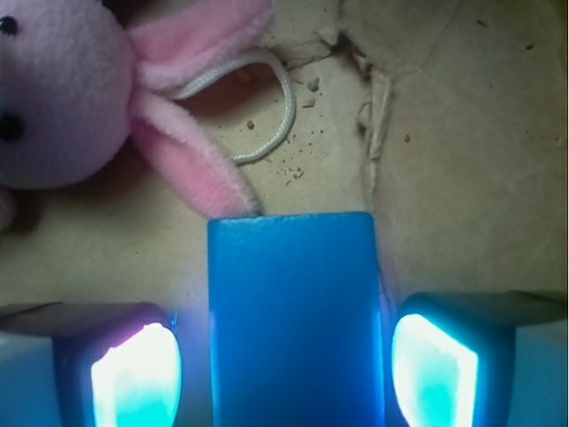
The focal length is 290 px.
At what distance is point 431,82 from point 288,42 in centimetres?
3.4

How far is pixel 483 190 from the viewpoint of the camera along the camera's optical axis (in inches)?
2.41

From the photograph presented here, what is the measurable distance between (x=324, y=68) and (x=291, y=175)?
0.087ft

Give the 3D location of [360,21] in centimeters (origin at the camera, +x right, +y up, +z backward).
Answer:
(2.0, 4.3, -6.2)

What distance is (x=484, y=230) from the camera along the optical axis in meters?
0.060

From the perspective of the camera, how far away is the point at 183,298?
0.064 m

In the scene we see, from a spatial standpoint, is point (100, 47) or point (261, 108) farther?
point (261, 108)

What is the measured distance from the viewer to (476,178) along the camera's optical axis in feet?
0.202

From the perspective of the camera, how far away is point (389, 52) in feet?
0.208

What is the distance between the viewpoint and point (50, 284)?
6.4 centimetres

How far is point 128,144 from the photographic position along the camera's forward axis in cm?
6.7

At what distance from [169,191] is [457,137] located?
6.5 centimetres

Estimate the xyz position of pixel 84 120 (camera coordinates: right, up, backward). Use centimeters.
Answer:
(-3.1, 1.6, -4.6)

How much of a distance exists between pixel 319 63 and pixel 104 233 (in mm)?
63

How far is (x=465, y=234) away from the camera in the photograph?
0.199ft

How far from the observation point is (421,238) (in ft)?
0.201

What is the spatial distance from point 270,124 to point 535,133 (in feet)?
0.201

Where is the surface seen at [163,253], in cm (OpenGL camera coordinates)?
(-2.4, -0.8, -6.5)
